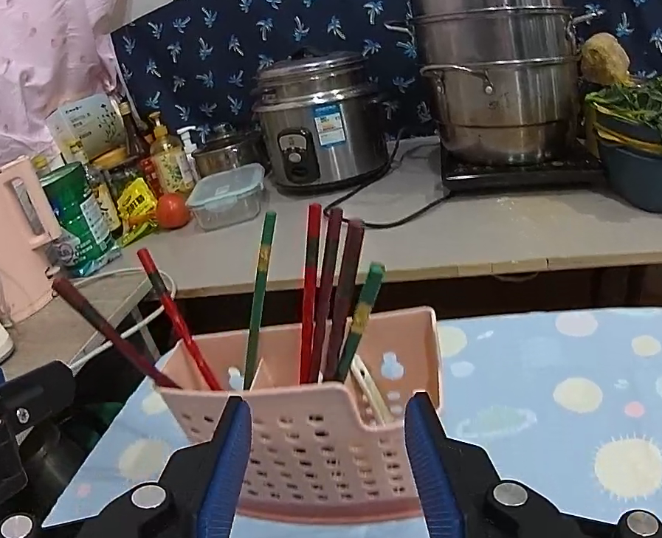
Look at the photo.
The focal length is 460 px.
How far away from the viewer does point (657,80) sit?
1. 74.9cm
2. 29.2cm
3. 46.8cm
3
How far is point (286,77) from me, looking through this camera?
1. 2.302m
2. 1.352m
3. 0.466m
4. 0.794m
4
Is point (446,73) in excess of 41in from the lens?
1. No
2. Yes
1
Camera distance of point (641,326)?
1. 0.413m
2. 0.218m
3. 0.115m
1
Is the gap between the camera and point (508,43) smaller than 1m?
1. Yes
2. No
1
